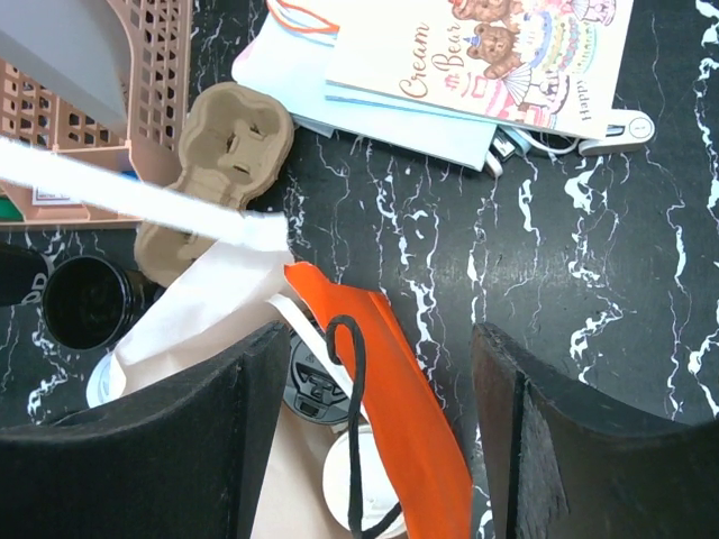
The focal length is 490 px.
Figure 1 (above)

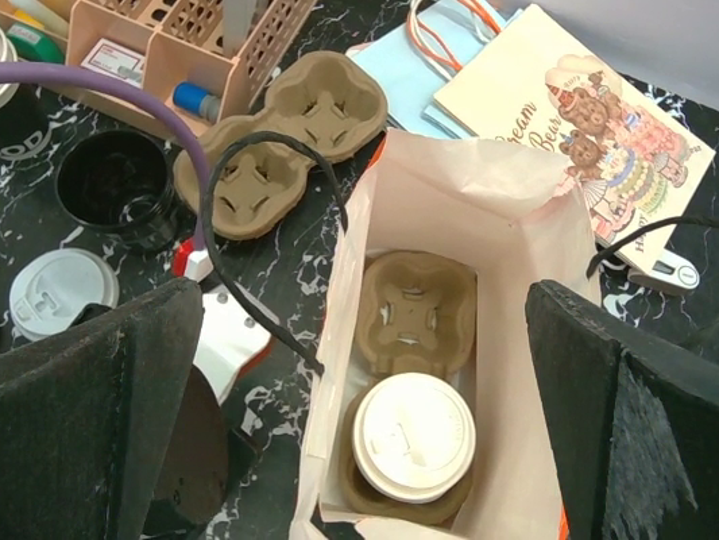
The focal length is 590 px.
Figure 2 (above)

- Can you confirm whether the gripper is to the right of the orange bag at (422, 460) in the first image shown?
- no
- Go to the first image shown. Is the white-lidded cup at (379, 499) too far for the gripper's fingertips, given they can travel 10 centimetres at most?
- yes
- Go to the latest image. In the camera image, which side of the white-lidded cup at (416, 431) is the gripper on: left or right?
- left
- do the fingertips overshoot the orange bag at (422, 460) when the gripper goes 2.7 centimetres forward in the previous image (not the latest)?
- yes
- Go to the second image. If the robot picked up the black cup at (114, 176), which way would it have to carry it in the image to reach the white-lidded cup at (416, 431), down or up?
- down
